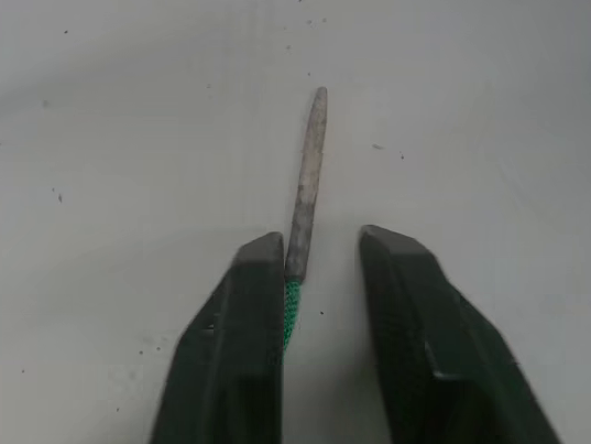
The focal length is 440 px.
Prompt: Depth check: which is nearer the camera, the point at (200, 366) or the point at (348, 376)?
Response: the point at (200, 366)

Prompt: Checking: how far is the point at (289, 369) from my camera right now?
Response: approx. 90 mm

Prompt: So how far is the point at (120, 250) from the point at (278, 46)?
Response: approx. 74 mm

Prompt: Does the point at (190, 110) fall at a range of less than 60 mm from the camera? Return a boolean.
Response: false

